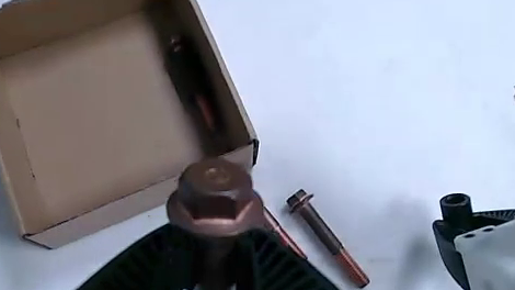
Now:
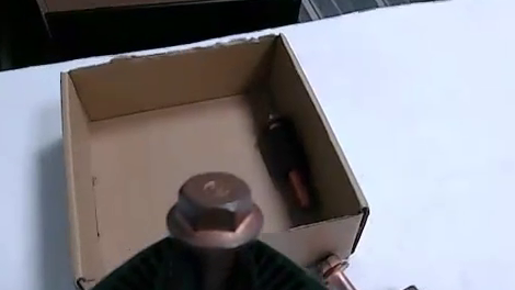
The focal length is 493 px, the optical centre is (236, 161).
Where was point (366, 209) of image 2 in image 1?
[255, 140]
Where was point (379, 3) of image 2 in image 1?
out of view
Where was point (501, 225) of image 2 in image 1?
[379, 122]
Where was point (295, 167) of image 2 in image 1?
[200, 91]
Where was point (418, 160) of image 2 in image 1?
[312, 67]
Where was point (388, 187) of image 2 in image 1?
[285, 97]
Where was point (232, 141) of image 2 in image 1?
[141, 65]
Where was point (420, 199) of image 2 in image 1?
[312, 105]
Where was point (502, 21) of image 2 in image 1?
out of view
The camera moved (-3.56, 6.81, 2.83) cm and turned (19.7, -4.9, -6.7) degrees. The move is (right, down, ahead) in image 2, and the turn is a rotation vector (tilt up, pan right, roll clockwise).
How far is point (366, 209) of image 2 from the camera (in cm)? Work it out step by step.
In image 1: (255, 140)
Lens distortion: small
With the camera's turn undone = (255, 140) rotated by (-19.7, 4.9, 6.7) degrees = (292, 320)
Parallax in y = 320 - 209 = 111 px
Pixels from centre = 320 - 161 = 159 px
Depth = (focal length * move down - pixels from centre * move ahead) / parallax = (493 * 6.81 - 159 * 2.83) / 111 = (3357.33 - 449.97) / 111 = 2907.36 / 111 = 26.2 cm
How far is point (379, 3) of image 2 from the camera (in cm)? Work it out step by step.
In image 1: out of view, so can't triangulate
Estimated depth: about 168.1 cm
